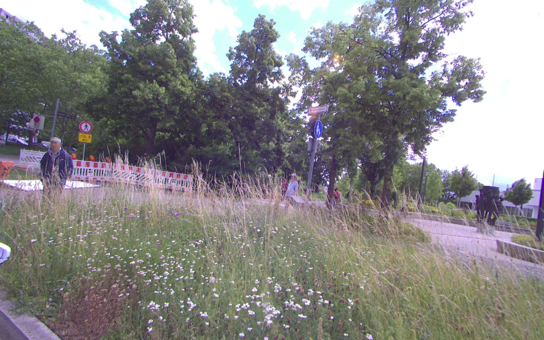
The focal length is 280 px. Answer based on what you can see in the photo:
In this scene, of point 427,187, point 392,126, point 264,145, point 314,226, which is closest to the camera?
point 314,226

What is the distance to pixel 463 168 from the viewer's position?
31901mm

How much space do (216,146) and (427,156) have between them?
19.2 m

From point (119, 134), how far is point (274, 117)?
37.7 feet

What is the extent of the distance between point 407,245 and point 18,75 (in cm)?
3644

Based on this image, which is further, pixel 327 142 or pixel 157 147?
pixel 157 147

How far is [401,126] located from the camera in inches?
475

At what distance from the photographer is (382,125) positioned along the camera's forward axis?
11343 mm

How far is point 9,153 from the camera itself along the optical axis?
28.0 m

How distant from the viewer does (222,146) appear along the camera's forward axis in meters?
15.4

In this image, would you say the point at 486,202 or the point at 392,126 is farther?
the point at 486,202

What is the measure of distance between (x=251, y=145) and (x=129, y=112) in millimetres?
7250

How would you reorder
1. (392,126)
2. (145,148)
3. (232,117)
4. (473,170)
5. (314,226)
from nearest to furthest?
(314,226) < (392,126) < (232,117) < (145,148) < (473,170)

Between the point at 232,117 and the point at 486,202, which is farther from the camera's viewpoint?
the point at 486,202

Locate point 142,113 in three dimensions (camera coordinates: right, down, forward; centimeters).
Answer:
(-745, -350, 1591)

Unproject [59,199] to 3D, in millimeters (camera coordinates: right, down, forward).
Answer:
(-3323, 329, 4337)

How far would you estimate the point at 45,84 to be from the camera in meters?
28.5

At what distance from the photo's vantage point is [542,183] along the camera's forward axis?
10.4m

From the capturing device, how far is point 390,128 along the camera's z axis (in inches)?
455

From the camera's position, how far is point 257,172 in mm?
20551

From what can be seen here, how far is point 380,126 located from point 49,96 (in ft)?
111

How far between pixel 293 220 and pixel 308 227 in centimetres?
51

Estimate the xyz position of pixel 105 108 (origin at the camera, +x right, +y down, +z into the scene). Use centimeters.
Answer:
(-935, -371, 1557)
